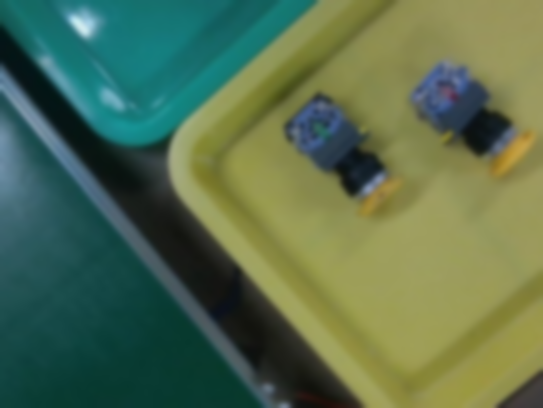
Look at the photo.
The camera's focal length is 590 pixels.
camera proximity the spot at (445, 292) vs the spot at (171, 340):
The spot at (171, 340)
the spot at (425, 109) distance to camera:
358 mm
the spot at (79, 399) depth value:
333 mm
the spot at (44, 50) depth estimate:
365 mm
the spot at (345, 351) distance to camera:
364 mm
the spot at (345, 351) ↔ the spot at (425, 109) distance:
158 mm
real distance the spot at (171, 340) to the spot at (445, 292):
182 mm
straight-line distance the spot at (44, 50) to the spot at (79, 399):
211 mm
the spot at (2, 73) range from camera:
331 mm
